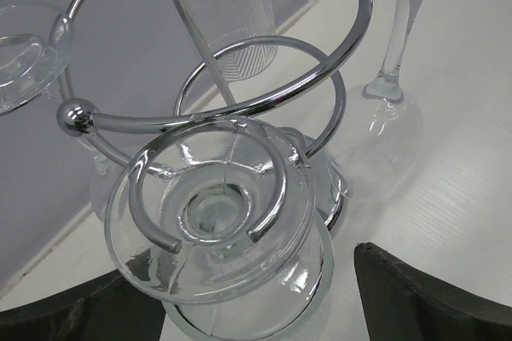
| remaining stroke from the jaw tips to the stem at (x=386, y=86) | 11.9 cm. |
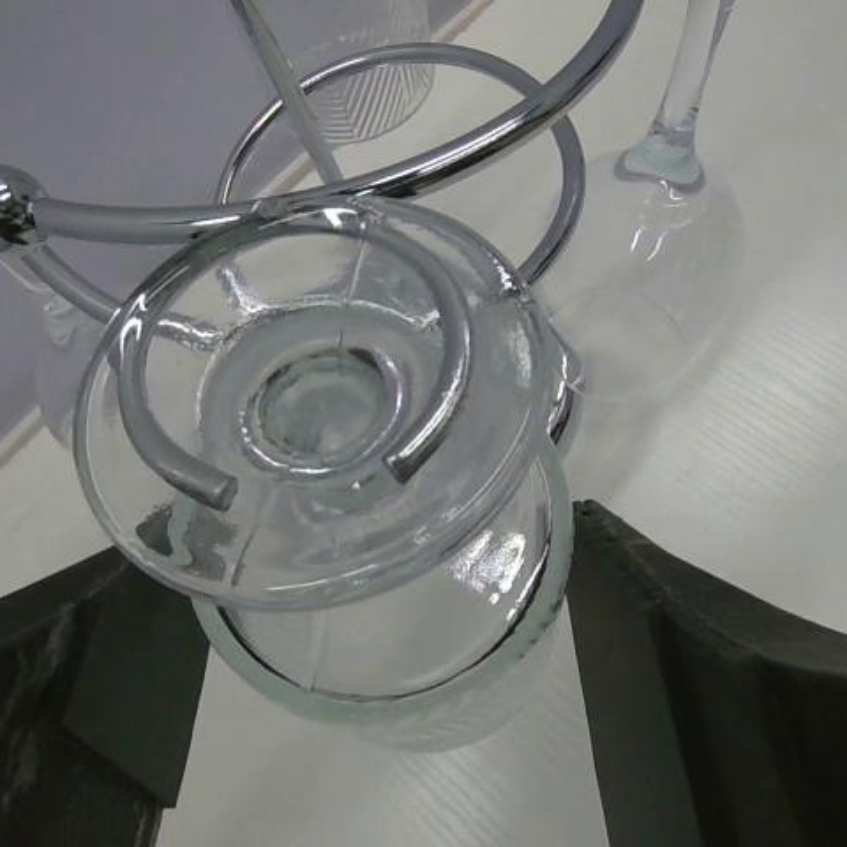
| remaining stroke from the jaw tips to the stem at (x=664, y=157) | 11.8 cm. |
